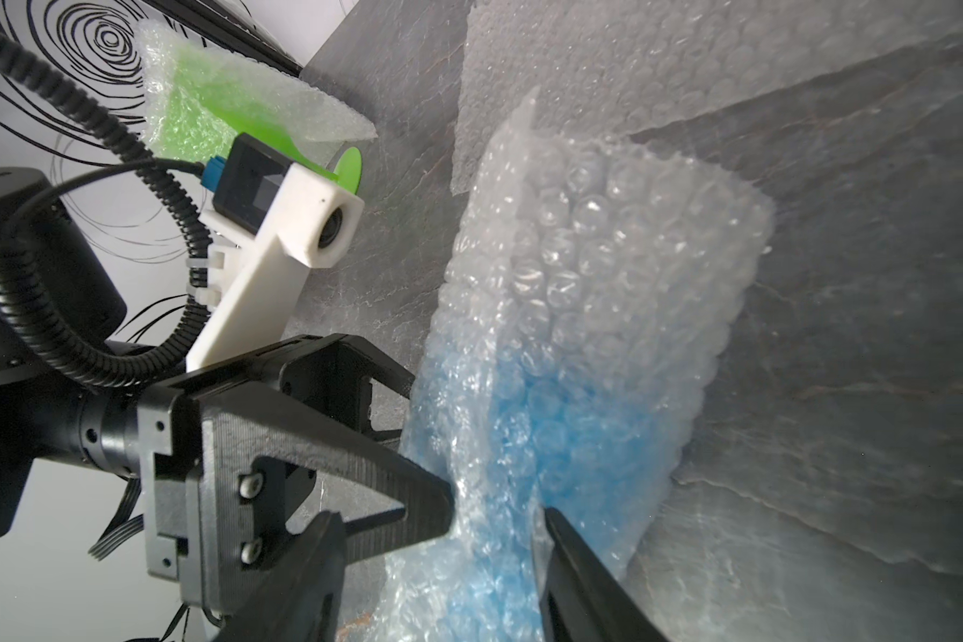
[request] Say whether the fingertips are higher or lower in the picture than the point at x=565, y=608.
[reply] The fingertips are higher in the picture.
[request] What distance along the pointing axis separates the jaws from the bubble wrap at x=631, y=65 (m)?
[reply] 0.145 m along the approach axis.
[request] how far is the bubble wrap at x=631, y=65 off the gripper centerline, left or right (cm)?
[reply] Best guess: 9.2 cm to the right.
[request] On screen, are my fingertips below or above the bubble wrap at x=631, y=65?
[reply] The fingertips appear below the bubble wrap at x=631, y=65 in the 2D image.
